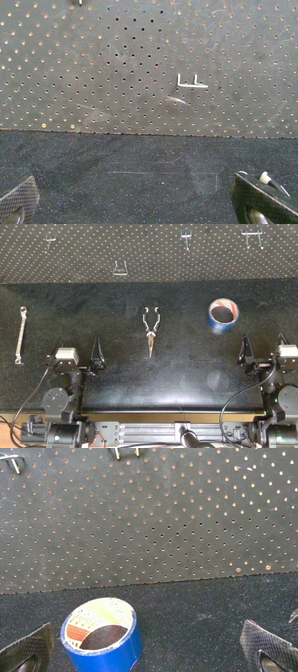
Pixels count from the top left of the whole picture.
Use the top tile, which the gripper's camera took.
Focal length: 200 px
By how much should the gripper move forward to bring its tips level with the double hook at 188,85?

roughly 25.8 centimeters

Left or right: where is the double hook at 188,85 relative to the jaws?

right

